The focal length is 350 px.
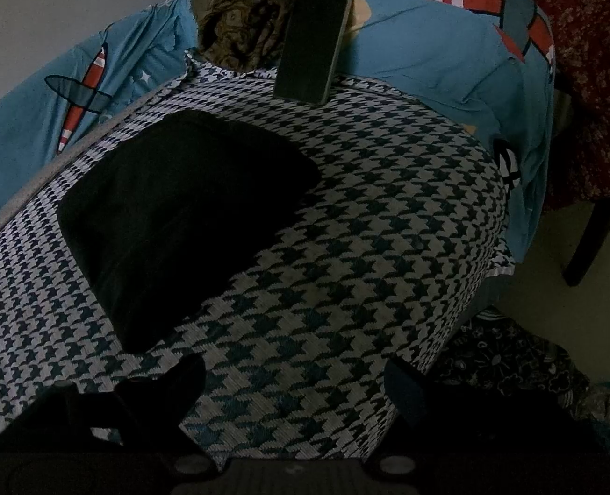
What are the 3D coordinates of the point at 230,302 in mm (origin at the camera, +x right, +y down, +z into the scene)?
(-48, 35, 222)

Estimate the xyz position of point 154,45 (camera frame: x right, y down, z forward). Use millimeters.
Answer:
(-249, -351, 494)

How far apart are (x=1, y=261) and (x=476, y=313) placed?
65.5 cm

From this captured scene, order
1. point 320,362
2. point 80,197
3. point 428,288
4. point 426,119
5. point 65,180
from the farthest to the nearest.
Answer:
point 65,180 > point 426,119 > point 80,197 > point 428,288 > point 320,362

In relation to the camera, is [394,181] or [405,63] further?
[405,63]

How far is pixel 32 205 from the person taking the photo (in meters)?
0.382

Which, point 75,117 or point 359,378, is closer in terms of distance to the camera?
point 359,378

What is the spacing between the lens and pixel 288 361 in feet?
0.652

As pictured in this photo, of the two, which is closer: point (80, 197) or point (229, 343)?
point (229, 343)

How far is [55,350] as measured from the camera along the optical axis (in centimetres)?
22.2

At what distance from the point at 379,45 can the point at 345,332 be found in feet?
1.071

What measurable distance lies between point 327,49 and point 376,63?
0.063m

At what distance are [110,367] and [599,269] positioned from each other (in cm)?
86.0

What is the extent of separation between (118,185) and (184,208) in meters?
0.092

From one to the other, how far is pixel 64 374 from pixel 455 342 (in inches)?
18.56

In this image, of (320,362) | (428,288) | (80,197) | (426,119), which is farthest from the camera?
(426,119)

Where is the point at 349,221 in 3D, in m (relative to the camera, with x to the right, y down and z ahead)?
(0.032, -0.019, 0.253)

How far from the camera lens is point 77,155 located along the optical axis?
44.1 cm

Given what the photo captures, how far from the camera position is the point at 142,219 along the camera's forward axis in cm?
24.9

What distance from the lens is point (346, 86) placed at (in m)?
0.399

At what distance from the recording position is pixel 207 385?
0.190 metres

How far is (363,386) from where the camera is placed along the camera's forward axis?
0.208 meters

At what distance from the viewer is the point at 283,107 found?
0.384m
